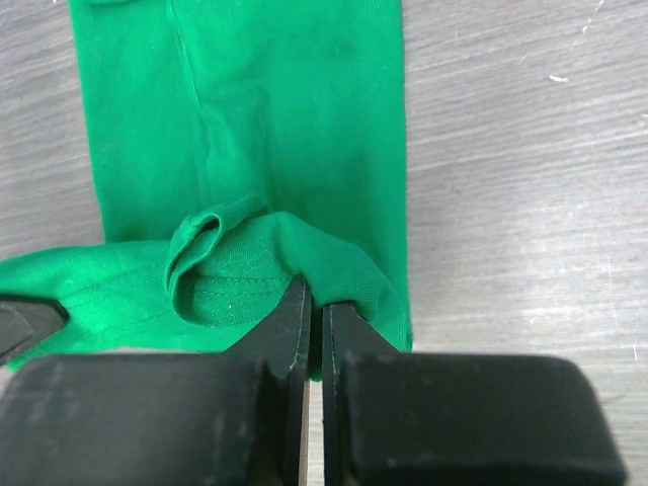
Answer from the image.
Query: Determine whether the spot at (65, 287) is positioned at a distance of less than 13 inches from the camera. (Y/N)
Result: Y
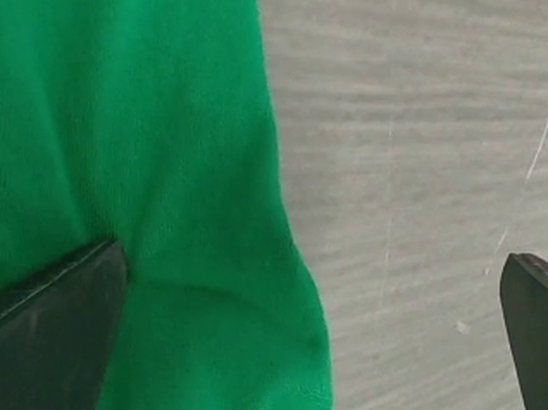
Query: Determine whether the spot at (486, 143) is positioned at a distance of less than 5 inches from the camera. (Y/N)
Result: N
